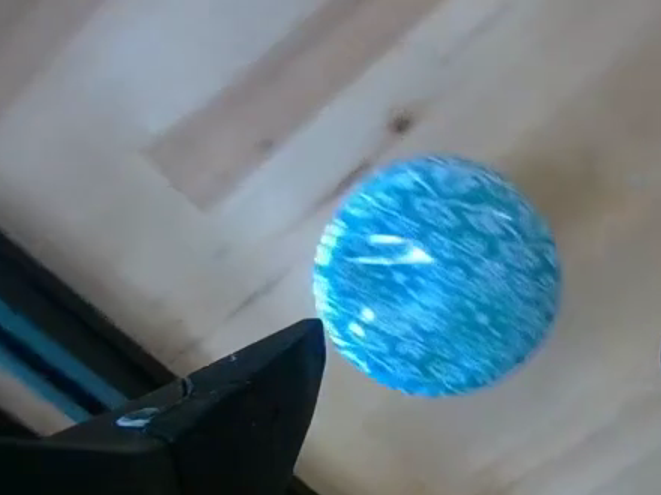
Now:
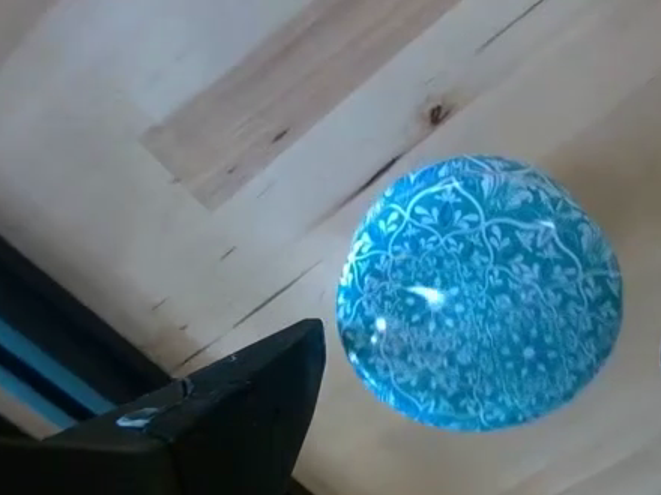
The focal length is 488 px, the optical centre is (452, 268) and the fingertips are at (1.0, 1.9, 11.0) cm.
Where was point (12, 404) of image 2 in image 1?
[23, 396]
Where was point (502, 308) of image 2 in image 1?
[457, 280]
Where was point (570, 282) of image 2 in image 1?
[513, 255]
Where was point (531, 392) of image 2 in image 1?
[487, 354]
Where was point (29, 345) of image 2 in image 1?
[42, 338]
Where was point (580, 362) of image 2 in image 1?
[527, 325]
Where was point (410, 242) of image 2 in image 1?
[378, 224]
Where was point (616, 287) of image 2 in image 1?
[553, 258]
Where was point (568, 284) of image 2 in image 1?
[512, 257]
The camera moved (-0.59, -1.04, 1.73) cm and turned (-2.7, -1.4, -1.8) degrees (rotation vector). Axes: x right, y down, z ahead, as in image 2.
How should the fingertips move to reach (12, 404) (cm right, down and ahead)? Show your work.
Match in image 1: (23, 396)
Lens distortion: small
Corrected for the turn = (23, 396) rotated by (2.7, 1.4, 1.8) degrees = (45, 356)
Shift in y = 356 − 404 = -48 px
Pixels from centre = 356 − 268 = 88 px
Depth = (focal length × move down − pixels from centre × move ahead) ÷ shift = (488 × (-1.04) − 88 × 1.73) ÷ (-48) = (-507.52 − 152.24) ÷ (-48) = -659.76 ÷ (-48) = 13.7 cm
Right of the camera ≈ -12.5 cm
Down from the camera ≈ 3.9 cm
Offset = (right, down, depth) − fingertips = (-12.5, 3.9, 13.7) − (1.0, 1.9, 11.0) = (-13.5, 2.0, 2.7) cm
Would closing now pinch that exact spot? no
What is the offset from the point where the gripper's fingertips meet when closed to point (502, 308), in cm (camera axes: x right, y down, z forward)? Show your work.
Match in image 1: (457, 280)
Lens distortion: small
Corrected for the turn = (457, 280) rotated by (2.7, 1.4, 1.8) degrees = (469, 257)
Shift in y = 257 − 308 = -51 px
Pixels from centre = 257 − 268 = -11 px
Depth = (focal length × move down − pixels from centre × move ahead) ÷ shift = (488 × (-1.04) − (-11) × 1.73) ÷ (-51) = (-507.52 − (-19.03)) ÷ (-51) = -488.49 ÷ (-51) = 9.6 cm
Right of the camera = (x − centre x) × depth ÷ focal length = (502 − 452) × 9.6 ÷ 488 = 1.0 cm
Down from the camera = (y − centre y) × depth ÷ focal length = (308 − 268) × 9.6 ÷ 488 = 0.8 cm
Offset = (right, down, depth) − fingertips = (1.0, 0.8, 9.6) − (1.0, 1.9, 11.0) = (0.0, -1.1, -1.4) cm
Would closing now pinch that exact spot? maybe
